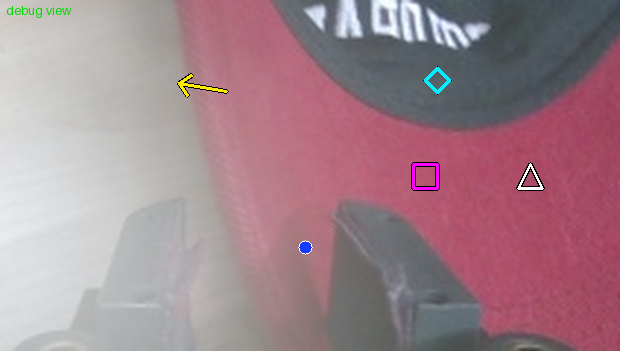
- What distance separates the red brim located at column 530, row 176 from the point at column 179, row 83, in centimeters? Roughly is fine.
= 10
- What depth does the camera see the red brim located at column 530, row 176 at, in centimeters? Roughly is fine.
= 18
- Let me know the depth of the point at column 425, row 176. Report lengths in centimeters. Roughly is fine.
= 17
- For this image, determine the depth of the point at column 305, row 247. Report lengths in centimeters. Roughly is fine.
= 12
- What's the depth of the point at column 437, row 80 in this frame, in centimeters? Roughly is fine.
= 18
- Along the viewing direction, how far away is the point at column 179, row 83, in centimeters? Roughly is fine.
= 16
